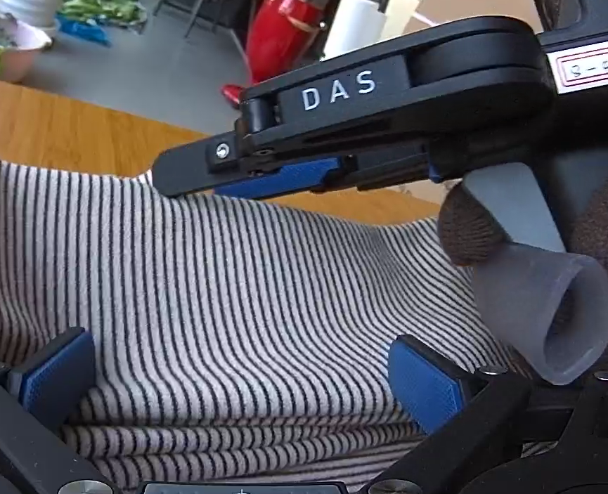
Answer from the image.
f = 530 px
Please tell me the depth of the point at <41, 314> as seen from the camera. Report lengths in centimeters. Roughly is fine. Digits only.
12
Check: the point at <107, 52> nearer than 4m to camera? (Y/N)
Y
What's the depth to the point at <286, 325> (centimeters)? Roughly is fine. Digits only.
15
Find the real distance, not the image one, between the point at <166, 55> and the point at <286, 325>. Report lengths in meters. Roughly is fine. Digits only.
2.46
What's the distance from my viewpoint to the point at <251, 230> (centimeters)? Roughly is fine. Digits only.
16
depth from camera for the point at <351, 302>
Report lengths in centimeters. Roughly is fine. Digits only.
16
